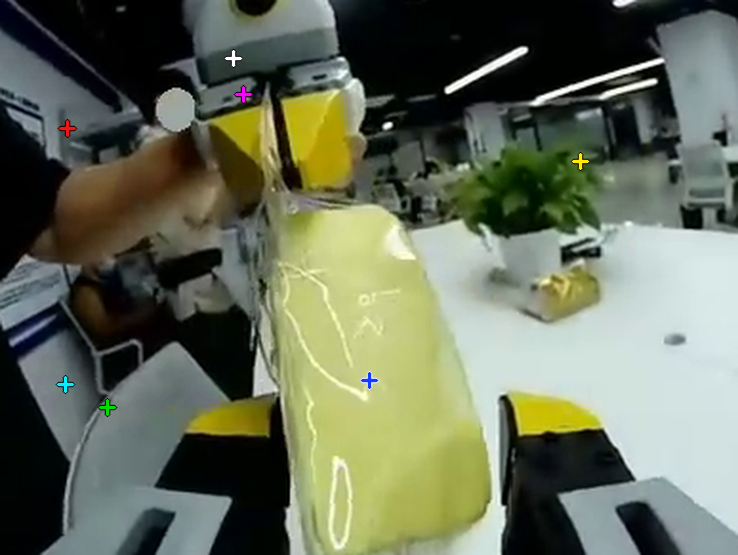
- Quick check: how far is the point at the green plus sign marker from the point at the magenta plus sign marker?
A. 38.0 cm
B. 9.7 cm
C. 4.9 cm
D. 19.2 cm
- A.
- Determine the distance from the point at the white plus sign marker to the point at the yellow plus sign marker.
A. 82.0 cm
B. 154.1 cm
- A.
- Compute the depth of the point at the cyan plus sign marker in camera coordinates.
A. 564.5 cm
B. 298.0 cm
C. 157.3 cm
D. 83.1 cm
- C.
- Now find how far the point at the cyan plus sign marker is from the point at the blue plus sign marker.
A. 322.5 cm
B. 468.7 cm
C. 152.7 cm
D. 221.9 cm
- D.
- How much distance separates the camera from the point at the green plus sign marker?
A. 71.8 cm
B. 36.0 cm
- B.
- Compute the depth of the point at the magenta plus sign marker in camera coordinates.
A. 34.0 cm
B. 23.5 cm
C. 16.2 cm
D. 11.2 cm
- C.
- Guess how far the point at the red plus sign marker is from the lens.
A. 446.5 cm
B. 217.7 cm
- B.
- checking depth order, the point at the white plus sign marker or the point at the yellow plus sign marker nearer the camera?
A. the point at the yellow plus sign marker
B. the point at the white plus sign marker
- B.
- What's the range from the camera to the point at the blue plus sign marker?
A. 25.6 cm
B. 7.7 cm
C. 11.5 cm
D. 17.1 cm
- B.
